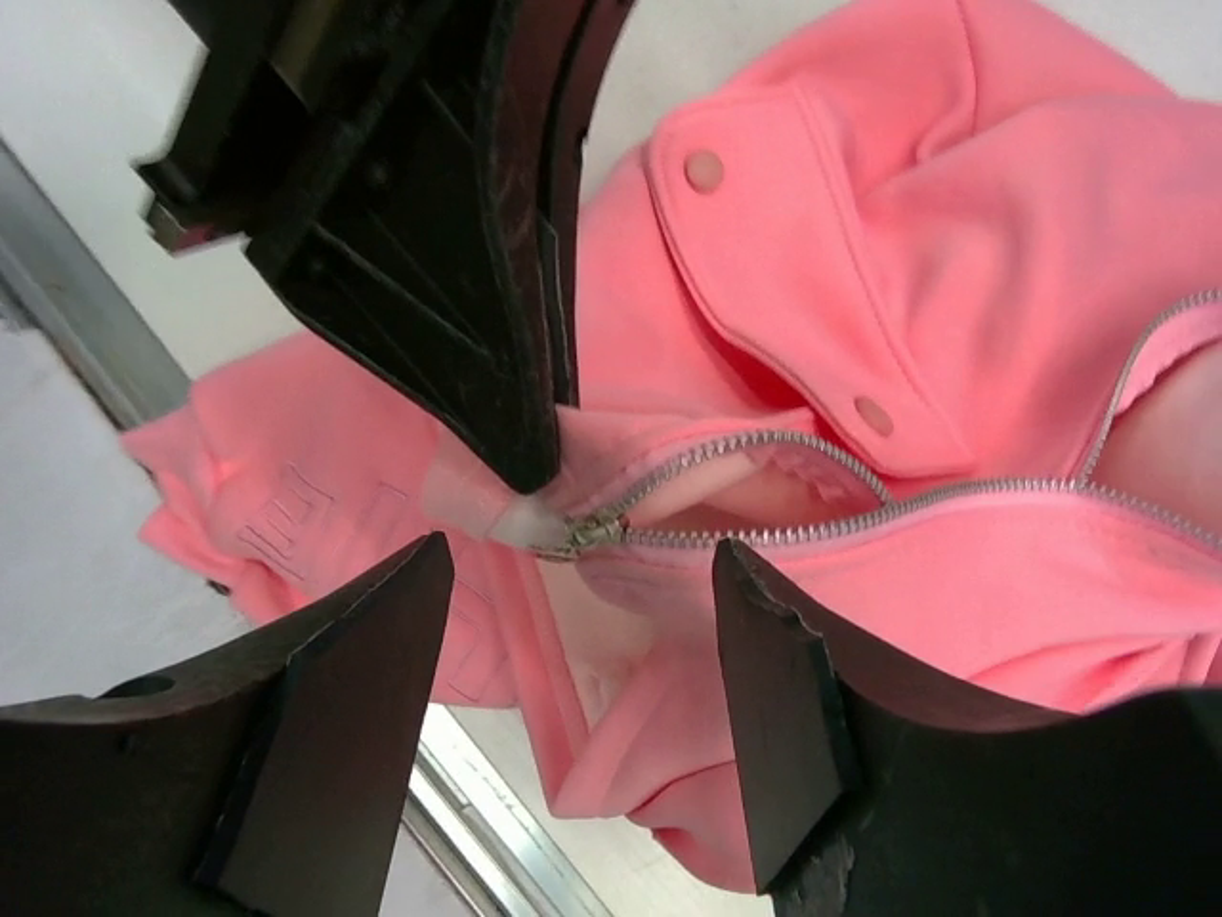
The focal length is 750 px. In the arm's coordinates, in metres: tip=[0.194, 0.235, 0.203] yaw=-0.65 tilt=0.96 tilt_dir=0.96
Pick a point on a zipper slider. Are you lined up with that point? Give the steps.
Zipper slider: at (600, 530)
Where the gripper would land, going straight down: (594, 547)
Gap right in the picture ≈ 0.001 m
Gap up in the picture ≈ 0.005 m
Picture right, in the arm's axes = (cos(yaw), sin(yaw)) = (cos(-0.65), sin(-0.65)) = (0.796, -0.605)
Picture up, in the arm's axes = (-sin(yaw), cos(yaw)) = (0.605, 0.796)
Move = gap right * picture right + gap up * picture up = 0.001 * (0.796, -0.605) + 0.005 * (0.605, 0.796) = (0.004, 0.003) m
New position = tip + move = (0.194, 0.235) + (0.004, 0.003) = (0.198, 0.238) m
Length of the move = sqrt(0.004^2 + 0.003^2) = 0.005 m
Lined up (within 0.02 m)? 0.005 < 0.02, so yes
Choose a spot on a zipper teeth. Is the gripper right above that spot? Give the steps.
Zipper teeth: at (1100, 440)
Where the gripper would land, going straight down: (594, 547)
Gap right in the picture ≈ 0.151 m
Gap up in the picture ≈ 0.033 m
Picture right, in the arm's axes = (cos(yaw), sin(yaw)) = (cos(-0.65), sin(-0.65)) = (0.796, -0.605)
Picture up, in the arm's axes = (-sin(yaw), cos(yaw)) = (0.605, 0.796)
Move = gap right * picture right + gap up * picture up = 0.151 * (0.796, -0.605) + 0.033 * (0.605, 0.796) = (0.140, -0.065) m
New position = tip + move = (0.194, 0.235) + (0.140, -0.065) = (0.334, 0.170) m
Length of the move = sqrt(0.140^2 + (-0.065)^2) = 0.154 m
Lined up (within 0.02 m)? 0.154 >= 0.02, so no
